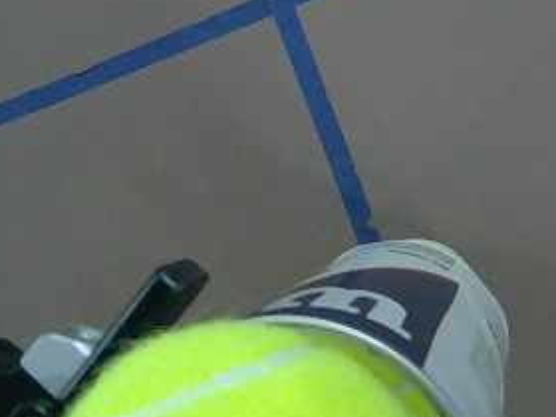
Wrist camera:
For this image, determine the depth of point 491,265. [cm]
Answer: 39 centimeters
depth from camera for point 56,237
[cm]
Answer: 42 centimeters
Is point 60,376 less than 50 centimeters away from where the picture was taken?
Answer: yep
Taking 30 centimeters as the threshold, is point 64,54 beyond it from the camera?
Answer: yep
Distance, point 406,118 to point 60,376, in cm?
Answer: 23 centimeters
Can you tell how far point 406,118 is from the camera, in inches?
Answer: 15 inches
